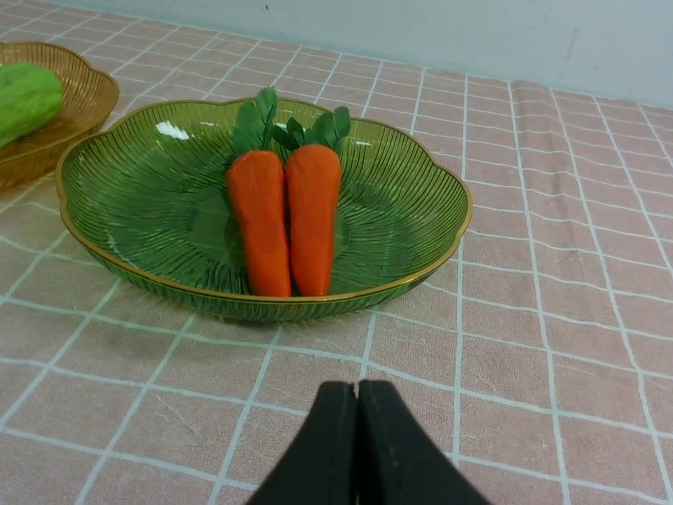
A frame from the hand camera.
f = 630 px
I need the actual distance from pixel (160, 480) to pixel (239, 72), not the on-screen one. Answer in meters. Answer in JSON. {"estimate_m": 0.478}
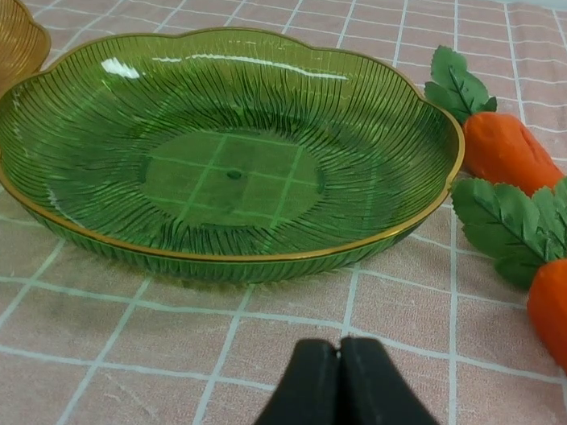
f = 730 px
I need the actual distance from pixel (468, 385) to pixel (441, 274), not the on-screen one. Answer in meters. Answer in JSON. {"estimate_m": 0.071}
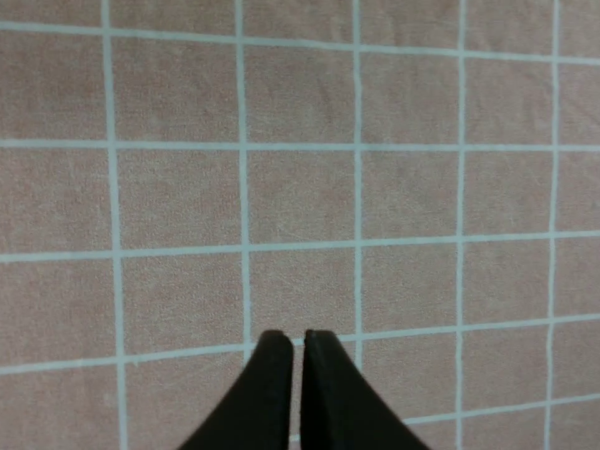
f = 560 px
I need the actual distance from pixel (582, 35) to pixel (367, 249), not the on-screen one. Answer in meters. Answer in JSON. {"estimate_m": 0.142}
